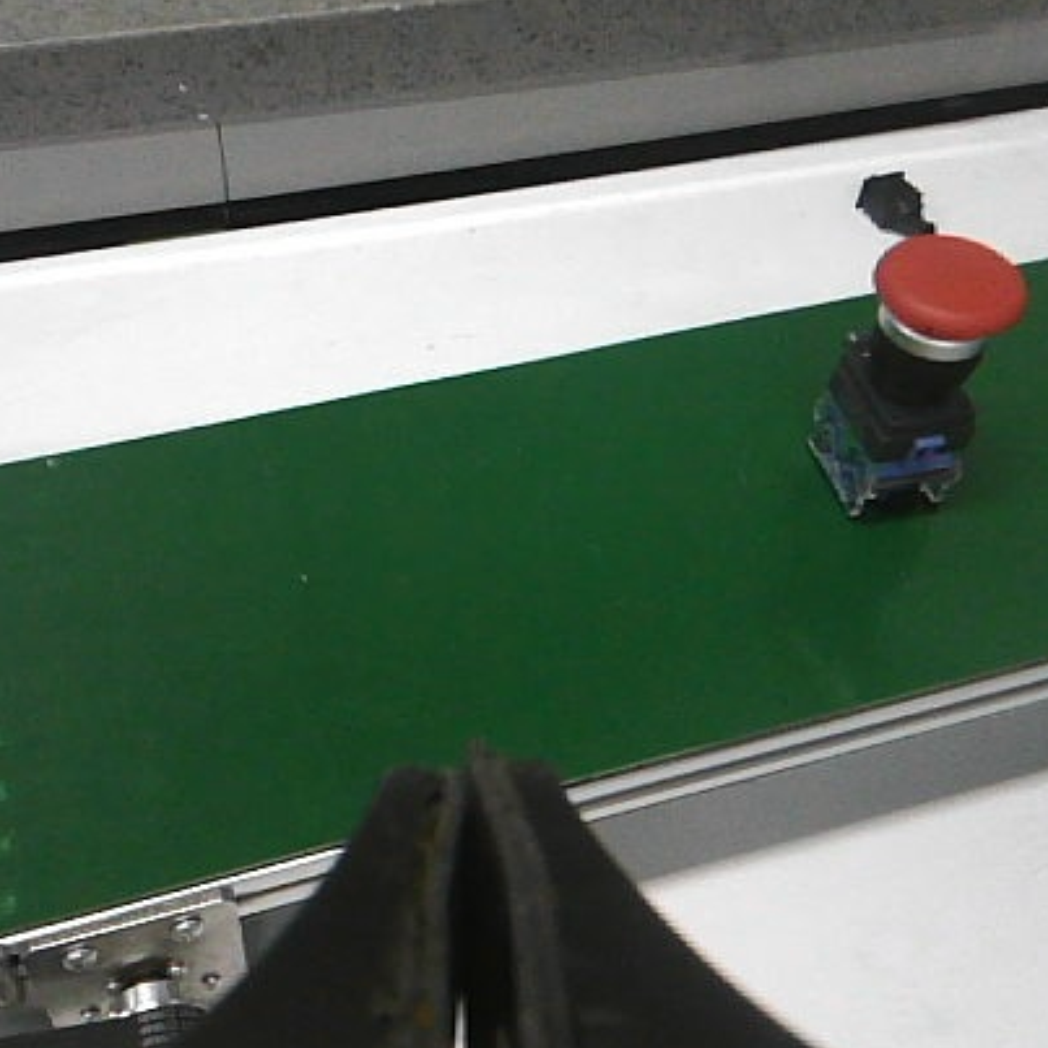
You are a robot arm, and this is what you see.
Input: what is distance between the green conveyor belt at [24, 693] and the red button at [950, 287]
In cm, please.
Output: They're about 25.3 centimeters apart.
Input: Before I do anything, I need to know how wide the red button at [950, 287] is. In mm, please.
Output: Best guess: 34 millimeters.
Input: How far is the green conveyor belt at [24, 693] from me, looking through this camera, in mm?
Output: Depth: 330 millimeters.
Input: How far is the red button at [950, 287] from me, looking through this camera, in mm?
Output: That's 310 millimeters.
